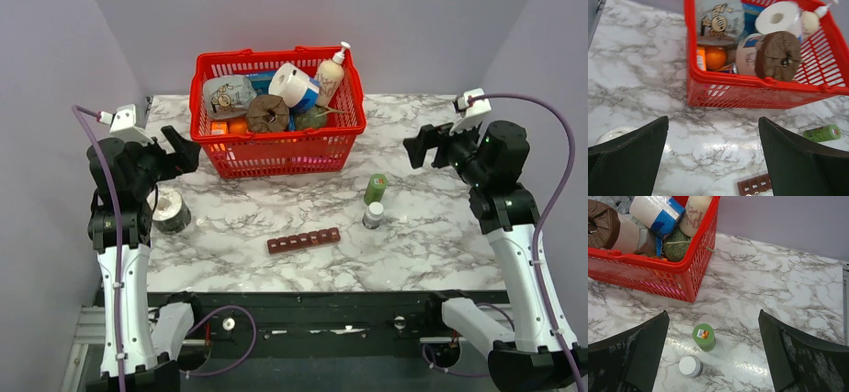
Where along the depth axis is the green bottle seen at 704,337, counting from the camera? 363 millimetres
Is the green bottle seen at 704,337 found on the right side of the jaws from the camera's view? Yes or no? no
